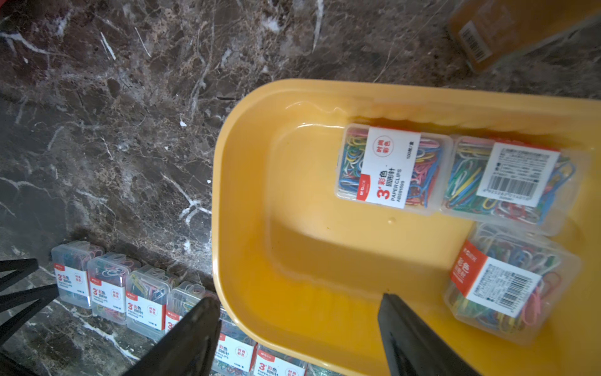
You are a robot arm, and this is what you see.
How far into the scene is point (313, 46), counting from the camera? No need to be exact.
16 cm
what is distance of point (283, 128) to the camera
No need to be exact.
17 cm
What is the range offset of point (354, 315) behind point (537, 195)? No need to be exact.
4 cm
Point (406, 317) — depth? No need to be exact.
8 cm
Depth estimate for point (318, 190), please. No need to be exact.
18 cm
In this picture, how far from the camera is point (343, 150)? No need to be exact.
15 cm
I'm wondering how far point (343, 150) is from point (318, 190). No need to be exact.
4 cm
